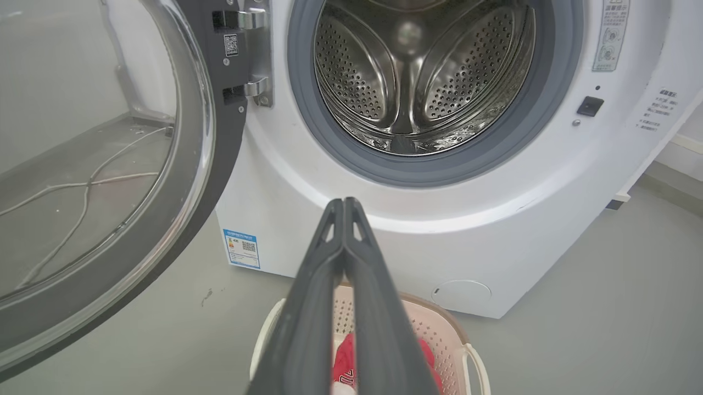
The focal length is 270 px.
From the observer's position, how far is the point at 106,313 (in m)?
0.213

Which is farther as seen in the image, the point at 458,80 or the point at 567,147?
the point at 458,80

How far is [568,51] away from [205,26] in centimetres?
37.8

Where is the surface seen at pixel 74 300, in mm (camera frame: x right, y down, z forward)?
(-220, 88, 209)

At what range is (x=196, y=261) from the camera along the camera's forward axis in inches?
24.83

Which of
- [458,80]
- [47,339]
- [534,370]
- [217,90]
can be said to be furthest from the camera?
[458,80]

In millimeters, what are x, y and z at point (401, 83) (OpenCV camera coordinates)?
(138, -281, 701)

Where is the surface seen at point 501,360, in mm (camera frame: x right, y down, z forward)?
(306, 338, 531)

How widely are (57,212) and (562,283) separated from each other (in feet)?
3.174

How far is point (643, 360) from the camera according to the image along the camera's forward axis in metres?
0.545

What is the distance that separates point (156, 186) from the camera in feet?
0.891

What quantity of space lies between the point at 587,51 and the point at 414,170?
0.798 feet

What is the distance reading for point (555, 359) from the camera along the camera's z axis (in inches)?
21.30

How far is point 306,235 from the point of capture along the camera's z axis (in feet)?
1.640

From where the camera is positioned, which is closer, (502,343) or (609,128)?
(609,128)

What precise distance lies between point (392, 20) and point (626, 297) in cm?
93.0

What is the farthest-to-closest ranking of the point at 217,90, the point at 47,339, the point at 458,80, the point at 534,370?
the point at 458,80, the point at 534,370, the point at 217,90, the point at 47,339

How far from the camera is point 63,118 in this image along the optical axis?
0.202 metres

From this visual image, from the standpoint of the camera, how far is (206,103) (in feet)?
0.660

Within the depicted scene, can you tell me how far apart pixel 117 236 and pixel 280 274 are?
1.237 feet

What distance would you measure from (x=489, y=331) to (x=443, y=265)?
228 mm

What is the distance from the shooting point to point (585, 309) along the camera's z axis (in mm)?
641
